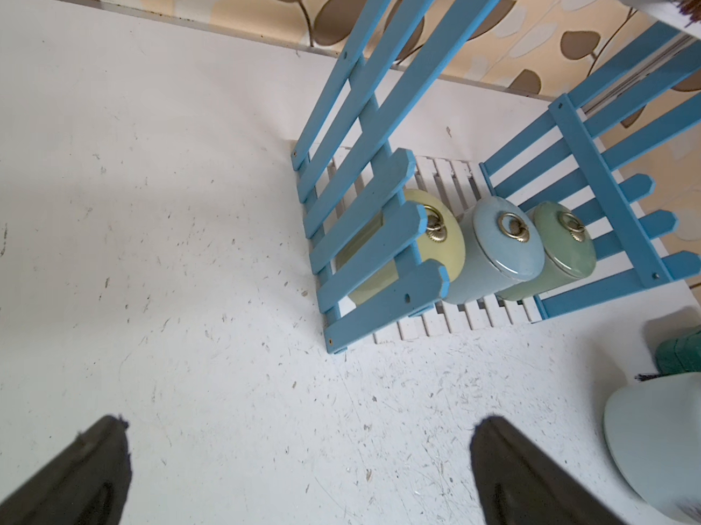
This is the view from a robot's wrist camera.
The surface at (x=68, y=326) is 0 centimetres above the work surface.
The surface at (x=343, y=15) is 3 centimetres above the work surface.
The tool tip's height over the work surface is 21 centimetres.
